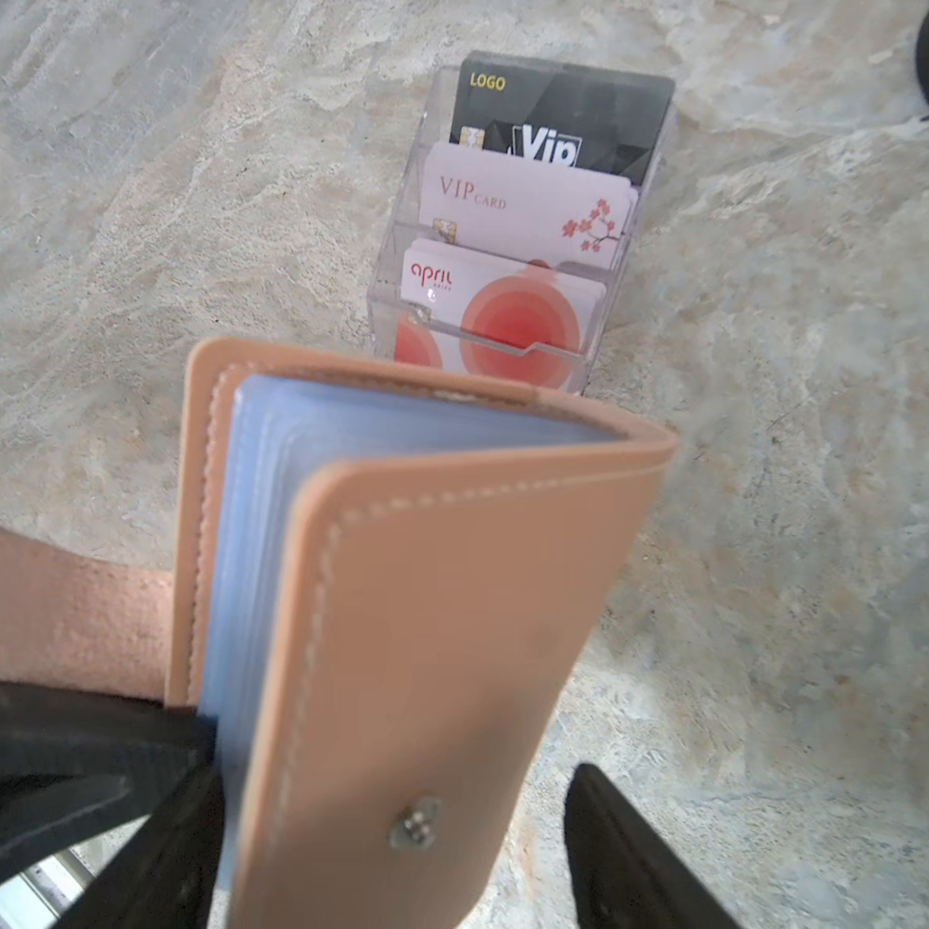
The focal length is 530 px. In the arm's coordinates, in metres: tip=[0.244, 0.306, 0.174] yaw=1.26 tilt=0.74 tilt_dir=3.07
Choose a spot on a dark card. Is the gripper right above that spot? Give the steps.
Dark card: at (557, 112)
Going straight down, the gripper lands at: (466, 691)
Offset right in the image ≈ 0.052 m
Offset up in the image ≈ 0.225 m
Image right, in the arm's axes = (cos(yaw), sin(yaw)) = (cos(1.26), sin(1.26)) = (0.306, 0.952)
Image up, in the arm's axes = (-sin(yaw), cos(yaw)) = (-0.952, 0.306)
Move = offset right · image right + offset up · image up = 0.052 · (0.306, 0.952) + 0.225 · (-0.952, 0.306) = (-0.198, 0.118) m
Target = tip + move = (0.244, 0.306) + (-0.198, 0.118) = (0.046, 0.424) m
Distance to move = √((-0.198)² + 0.118²) = 0.230 m
Lined up (within 0.02 m)? 0.230 ≥ 0.02, so no
